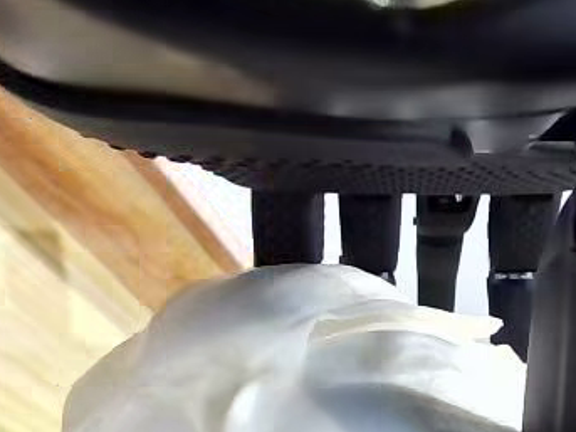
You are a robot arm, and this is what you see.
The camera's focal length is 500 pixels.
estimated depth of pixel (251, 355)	3 inches
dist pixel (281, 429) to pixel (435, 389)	1 inch
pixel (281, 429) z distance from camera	3 inches
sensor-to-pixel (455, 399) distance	3 inches
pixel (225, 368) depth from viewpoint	3 inches
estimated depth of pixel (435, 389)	3 inches
